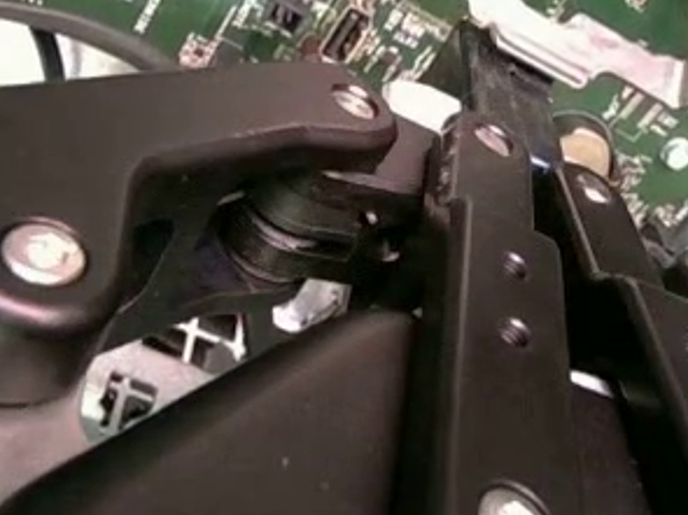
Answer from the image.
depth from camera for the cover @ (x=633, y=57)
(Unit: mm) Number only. 199
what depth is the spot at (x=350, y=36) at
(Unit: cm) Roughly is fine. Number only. 20
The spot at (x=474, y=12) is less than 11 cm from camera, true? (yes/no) No
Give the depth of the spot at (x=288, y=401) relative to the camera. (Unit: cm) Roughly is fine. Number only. 8
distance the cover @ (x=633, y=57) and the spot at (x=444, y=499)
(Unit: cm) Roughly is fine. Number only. 16
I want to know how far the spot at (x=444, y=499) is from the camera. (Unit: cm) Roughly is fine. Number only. 7
